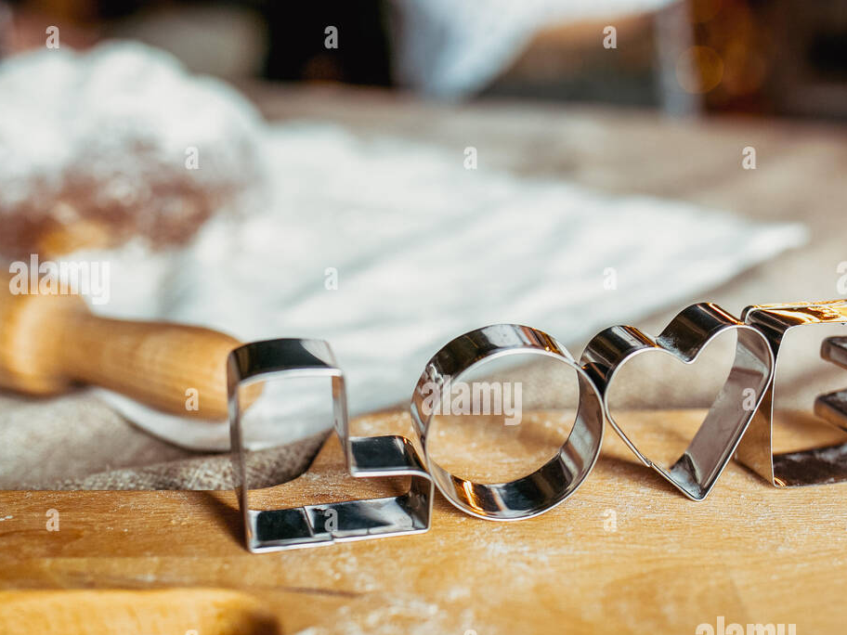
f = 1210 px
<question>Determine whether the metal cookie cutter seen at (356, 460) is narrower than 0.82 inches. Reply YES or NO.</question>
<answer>NO.</answer>
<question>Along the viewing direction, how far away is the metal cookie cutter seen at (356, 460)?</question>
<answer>12.4 inches.</answer>
